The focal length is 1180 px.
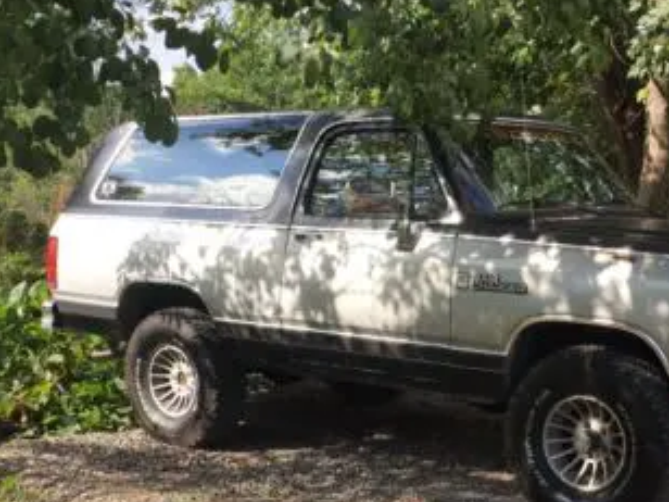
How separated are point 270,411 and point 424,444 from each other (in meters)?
1.28

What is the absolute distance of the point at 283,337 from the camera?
20.4 feet

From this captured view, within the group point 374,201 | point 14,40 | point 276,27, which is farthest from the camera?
point 276,27

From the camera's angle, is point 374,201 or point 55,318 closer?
point 374,201

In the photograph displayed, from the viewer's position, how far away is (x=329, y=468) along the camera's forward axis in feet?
21.0

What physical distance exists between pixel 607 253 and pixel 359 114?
1.72m

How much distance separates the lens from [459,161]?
18.7 feet

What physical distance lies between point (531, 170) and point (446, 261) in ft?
2.70

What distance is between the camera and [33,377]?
25.2 feet

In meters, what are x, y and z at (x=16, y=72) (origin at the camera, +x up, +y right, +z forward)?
(0.46, -0.82, 3.15)

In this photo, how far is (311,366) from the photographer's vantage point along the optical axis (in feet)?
20.3

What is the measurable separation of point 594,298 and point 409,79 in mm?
1206

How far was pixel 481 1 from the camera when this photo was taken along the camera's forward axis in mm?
4529

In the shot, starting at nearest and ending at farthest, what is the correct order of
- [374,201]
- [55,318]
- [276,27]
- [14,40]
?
[14,40]
[374,201]
[55,318]
[276,27]

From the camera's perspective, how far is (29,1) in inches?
130

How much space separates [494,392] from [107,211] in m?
2.81

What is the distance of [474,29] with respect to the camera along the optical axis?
4.45 meters

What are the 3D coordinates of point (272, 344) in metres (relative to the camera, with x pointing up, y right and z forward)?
(-0.50, -0.33, 6.30)

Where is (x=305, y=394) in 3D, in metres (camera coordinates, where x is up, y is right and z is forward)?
(-1.00, -0.20, 8.22)

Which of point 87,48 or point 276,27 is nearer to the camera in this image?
point 87,48

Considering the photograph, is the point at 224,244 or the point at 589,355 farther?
the point at 224,244

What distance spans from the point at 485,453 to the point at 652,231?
2086 millimetres

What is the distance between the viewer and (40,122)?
3355 millimetres
